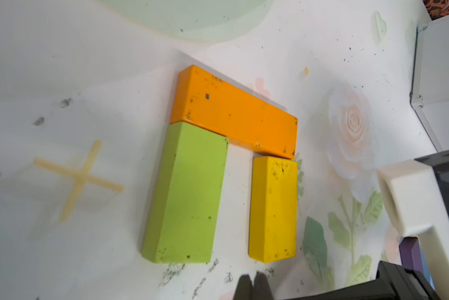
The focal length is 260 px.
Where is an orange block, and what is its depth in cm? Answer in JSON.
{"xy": [212, 105], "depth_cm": 13.9}
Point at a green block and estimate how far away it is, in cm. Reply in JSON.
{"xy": [181, 226], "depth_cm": 12.2}
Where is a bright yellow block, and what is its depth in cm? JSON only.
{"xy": [272, 239], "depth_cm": 15.9}
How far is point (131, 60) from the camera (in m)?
0.13
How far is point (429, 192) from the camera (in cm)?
12.7
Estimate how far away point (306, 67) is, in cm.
22.3
